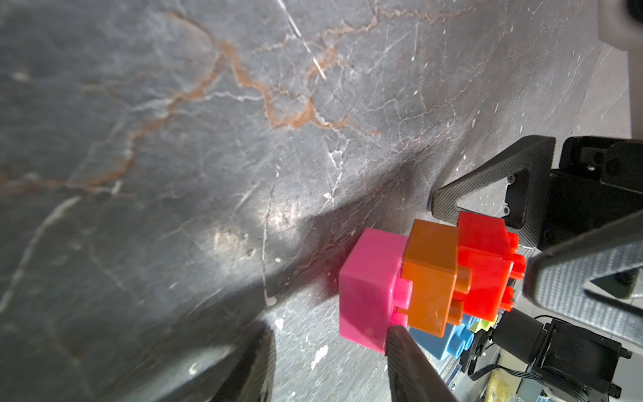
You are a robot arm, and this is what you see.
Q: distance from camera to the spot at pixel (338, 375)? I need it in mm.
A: 139 mm
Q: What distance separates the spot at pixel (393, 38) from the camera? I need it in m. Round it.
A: 0.09 m
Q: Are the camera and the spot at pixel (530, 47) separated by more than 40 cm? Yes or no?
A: no
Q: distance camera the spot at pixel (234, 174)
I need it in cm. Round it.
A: 7 cm
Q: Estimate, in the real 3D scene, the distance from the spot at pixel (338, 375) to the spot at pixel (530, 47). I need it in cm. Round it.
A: 25 cm
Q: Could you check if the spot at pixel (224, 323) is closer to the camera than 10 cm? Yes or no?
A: yes
